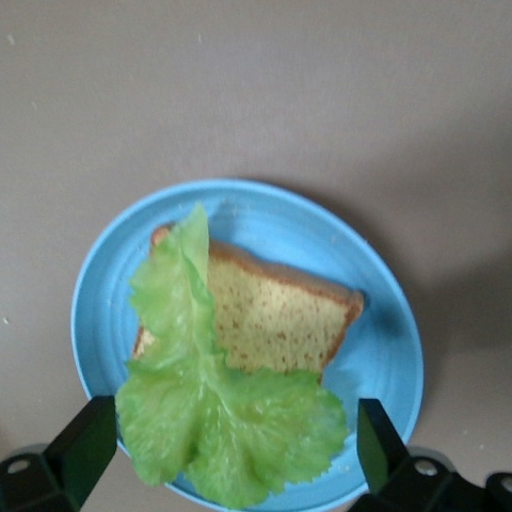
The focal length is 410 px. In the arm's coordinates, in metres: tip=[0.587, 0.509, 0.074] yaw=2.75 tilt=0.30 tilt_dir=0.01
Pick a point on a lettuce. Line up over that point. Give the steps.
Lettuce: pixel (212, 412)
Where the gripper would land: (273, 352)
Gap right in the picture ≈ -0.027 m
Gap up in the picture ≈ -0.027 m
Picture right, in the arm's axes = (cos(yaw), sin(yaw)) = (cos(2.75), sin(2.75)) = (-0.924, 0.382)
Picture up, in the arm's axes = (-sin(yaw), cos(yaw)) = (-0.382, -0.924)
Move = gap right × picture right + gap up × picture up = -0.027 × (-0.924, 0.382) + (-0.027) × (-0.382, -0.924) = (0.035, 0.015) m
New position = tip + move = (0.587, 0.509) + (0.035, 0.015) = (0.622, 0.524) m
Distance to move = √(0.035² + 0.015²) = 0.038 m
Lined up already (within 0.02 m)? 0.038 ≥ 0.02, so no
